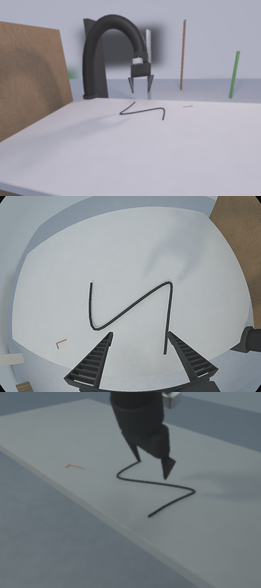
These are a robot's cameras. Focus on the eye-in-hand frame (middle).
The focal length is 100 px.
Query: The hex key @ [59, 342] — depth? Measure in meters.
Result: 0.206 m
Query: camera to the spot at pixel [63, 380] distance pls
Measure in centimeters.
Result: 80.7 cm
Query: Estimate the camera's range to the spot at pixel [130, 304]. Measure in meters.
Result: 0.216 m
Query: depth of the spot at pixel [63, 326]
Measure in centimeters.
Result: 22.0 cm
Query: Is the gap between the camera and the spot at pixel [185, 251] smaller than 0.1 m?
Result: No
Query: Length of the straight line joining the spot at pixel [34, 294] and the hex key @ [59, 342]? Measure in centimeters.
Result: 24.5 cm
